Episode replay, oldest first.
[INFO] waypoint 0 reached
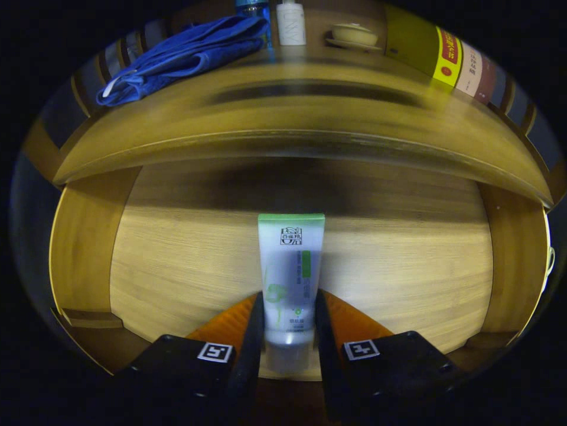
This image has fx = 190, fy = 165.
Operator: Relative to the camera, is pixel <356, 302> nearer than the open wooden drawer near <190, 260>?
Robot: yes
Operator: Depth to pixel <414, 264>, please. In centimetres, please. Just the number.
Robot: 14.5
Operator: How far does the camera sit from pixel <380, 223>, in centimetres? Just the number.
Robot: 16.5
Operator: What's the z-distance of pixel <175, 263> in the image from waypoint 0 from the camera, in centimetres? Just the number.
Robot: 16.9
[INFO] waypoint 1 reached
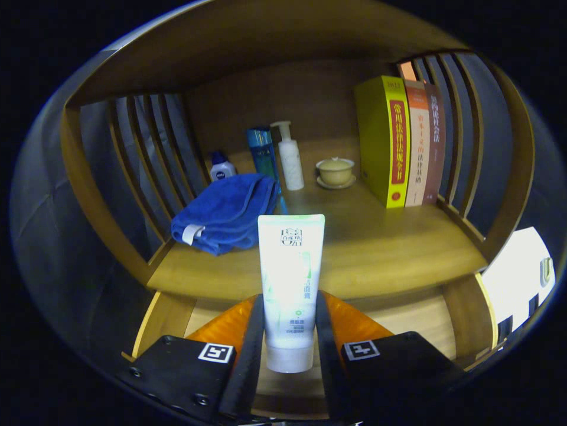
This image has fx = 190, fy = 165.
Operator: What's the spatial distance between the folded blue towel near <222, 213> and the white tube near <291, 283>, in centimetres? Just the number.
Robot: 23.6
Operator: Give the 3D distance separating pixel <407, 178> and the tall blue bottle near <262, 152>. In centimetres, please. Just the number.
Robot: 31.5
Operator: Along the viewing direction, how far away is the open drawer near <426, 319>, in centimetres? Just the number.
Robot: 22.5
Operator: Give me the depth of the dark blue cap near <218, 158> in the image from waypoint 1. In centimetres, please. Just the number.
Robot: 47.0
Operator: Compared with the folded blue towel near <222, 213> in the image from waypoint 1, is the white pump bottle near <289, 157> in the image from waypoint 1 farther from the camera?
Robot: yes
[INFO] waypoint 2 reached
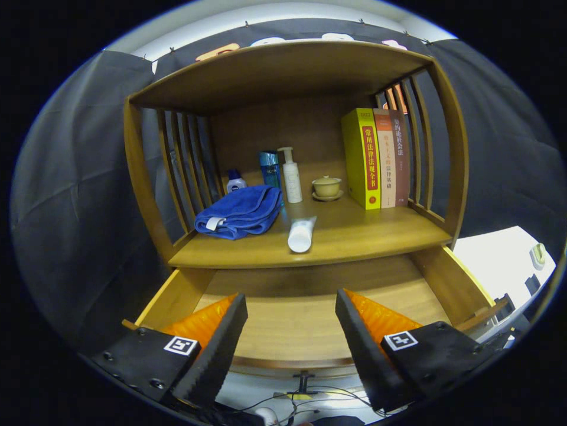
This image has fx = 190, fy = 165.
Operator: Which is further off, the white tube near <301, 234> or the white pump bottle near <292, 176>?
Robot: white pump bottle
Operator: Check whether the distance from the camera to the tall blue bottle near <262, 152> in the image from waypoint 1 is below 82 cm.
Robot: yes
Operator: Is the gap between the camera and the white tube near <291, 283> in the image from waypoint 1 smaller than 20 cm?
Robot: yes
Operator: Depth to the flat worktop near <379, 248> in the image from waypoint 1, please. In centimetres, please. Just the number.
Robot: 26.6
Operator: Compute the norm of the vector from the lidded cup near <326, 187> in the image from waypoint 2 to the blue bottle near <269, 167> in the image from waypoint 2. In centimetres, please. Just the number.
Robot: 18.2
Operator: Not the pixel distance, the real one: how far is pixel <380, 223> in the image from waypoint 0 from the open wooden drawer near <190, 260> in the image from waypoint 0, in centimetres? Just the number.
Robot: 18.7
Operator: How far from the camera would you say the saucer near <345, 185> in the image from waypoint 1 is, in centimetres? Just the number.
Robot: 43.8
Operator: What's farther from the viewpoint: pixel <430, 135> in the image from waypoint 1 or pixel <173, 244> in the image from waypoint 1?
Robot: pixel <173, 244> in the image from waypoint 1
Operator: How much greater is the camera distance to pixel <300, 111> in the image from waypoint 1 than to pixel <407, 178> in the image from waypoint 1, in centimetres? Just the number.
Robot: 10.8
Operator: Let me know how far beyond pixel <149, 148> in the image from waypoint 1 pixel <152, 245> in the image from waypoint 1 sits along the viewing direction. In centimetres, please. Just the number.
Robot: 52.1
